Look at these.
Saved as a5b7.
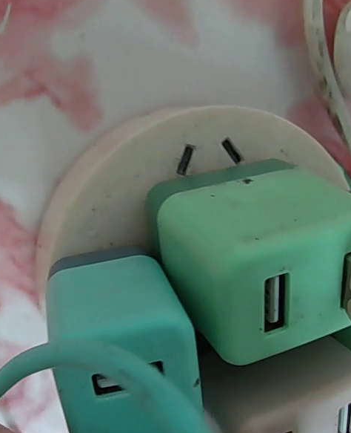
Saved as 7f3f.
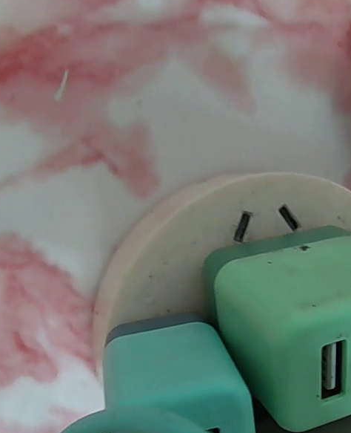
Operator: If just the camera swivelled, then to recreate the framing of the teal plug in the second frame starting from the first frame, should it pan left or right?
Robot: left
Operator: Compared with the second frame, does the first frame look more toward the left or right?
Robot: right
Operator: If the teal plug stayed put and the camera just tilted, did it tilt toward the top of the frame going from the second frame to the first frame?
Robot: no
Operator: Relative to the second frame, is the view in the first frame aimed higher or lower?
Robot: lower
